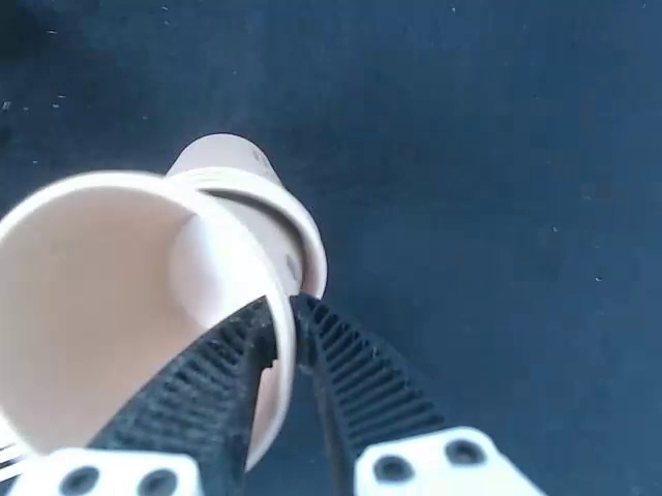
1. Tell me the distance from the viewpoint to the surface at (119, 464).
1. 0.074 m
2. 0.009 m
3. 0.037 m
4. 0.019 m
1.
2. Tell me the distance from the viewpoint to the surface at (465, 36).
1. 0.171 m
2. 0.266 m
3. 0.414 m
2.
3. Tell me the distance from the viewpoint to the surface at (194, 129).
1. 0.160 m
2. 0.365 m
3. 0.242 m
3.
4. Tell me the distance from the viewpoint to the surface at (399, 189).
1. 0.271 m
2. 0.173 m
1.
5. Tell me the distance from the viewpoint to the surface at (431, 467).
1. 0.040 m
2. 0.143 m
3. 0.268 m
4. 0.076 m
4.
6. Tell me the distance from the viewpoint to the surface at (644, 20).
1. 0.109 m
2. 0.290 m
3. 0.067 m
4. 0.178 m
2.
